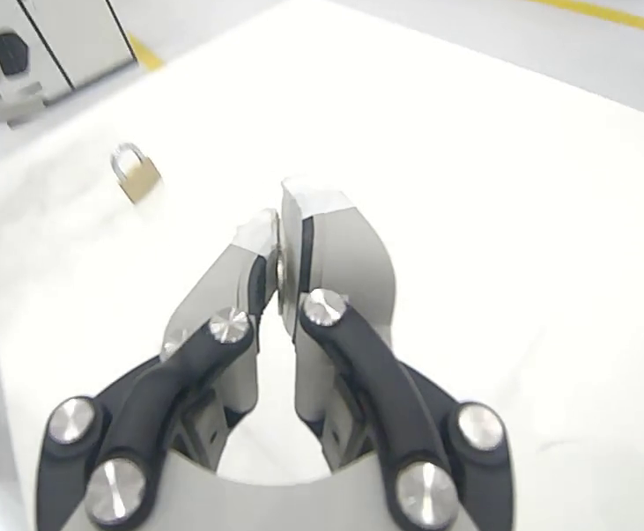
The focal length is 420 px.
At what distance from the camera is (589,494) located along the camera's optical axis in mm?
251

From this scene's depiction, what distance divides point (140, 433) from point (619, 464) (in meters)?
0.276

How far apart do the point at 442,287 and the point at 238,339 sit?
0.262m

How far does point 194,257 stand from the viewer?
1.231 ft

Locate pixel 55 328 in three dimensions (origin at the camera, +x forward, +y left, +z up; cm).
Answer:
(35.8, 23.4, -5.9)

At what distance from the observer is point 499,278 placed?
1.062 ft

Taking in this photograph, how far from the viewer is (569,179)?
1.189 ft

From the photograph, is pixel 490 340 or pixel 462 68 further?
pixel 462 68

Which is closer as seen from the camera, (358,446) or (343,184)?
(358,446)

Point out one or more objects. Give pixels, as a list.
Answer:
- thin silver key (280, 269)

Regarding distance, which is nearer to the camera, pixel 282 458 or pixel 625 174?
pixel 282 458

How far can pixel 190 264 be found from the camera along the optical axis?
371mm

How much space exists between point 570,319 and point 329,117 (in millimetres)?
290

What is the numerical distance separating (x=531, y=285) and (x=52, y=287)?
410mm

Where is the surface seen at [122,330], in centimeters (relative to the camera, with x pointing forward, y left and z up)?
(34.6, 16.4, -5.6)

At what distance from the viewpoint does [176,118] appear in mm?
512

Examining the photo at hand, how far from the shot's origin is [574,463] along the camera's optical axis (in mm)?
259

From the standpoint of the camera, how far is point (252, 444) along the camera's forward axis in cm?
28.6
